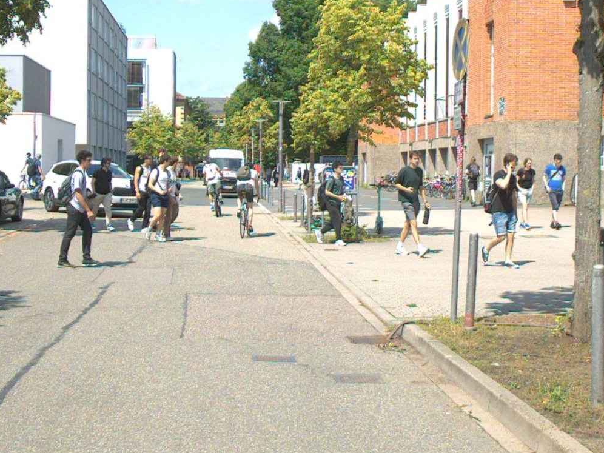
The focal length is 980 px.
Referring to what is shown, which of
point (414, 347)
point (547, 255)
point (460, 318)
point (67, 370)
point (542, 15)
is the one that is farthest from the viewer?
point (542, 15)

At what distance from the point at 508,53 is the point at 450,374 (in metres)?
30.7

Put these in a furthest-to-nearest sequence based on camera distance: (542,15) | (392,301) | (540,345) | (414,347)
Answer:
(542,15) > (392,301) > (414,347) > (540,345)

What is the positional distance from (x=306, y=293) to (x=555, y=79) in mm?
26766

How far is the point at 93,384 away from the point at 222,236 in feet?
52.3

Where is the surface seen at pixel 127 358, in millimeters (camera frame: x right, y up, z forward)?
(-1467, -1055, 8226)

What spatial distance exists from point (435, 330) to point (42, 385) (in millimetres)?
3862

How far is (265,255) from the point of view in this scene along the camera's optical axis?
61.3 feet

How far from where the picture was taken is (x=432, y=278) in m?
14.6

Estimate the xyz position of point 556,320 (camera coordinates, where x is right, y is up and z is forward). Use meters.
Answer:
(2.65, -0.93, 10.48)

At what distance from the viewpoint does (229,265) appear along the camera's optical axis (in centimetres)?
1622

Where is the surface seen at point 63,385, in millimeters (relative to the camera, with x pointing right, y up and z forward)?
(-1744, -1108, 7161)

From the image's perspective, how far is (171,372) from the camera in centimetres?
773

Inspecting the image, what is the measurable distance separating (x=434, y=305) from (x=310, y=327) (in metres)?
2.15

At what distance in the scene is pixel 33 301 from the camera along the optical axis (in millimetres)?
11537

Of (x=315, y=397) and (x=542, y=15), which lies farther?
(x=542, y=15)

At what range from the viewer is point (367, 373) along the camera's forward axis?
7.94m

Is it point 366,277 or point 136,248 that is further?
point 136,248

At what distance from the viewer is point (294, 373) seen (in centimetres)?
777

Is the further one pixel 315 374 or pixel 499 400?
pixel 315 374

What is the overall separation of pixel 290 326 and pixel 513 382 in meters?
3.74

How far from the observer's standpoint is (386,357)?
8.52 meters

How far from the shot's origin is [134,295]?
12.4 metres
